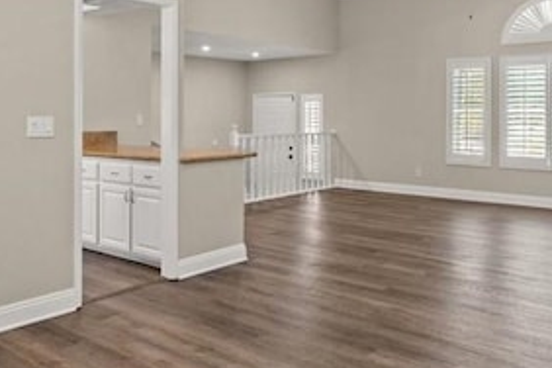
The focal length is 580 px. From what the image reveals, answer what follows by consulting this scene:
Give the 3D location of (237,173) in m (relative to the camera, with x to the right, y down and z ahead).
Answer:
(-0.35, -0.11, 5.11)

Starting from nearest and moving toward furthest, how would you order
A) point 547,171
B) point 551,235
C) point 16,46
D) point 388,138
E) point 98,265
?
1. point 16,46
2. point 98,265
3. point 551,235
4. point 547,171
5. point 388,138

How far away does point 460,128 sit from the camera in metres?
8.75

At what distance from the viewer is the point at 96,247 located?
5.34m

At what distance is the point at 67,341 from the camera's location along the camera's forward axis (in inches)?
133

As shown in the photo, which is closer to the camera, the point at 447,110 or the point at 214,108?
the point at 447,110

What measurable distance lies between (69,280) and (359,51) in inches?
280

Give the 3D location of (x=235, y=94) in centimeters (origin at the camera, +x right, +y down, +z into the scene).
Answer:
(-83, -181, 1144)

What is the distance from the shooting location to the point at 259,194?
28.9 ft

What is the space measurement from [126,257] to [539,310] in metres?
3.23

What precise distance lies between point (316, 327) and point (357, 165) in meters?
6.53

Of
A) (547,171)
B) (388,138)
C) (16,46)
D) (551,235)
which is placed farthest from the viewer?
(388,138)

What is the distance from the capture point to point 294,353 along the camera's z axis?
3278 millimetres

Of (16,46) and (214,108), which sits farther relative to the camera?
(214,108)

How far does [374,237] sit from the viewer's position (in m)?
6.21

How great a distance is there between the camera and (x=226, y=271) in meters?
4.86

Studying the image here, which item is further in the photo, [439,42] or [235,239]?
[439,42]

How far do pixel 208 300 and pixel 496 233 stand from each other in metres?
3.63

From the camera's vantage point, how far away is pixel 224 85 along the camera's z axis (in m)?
11.2

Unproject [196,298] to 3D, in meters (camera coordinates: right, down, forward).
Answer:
(-0.57, 0.79, 4.15)

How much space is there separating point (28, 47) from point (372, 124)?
6965mm

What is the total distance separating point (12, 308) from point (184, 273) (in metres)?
1.40

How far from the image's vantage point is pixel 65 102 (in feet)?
12.1
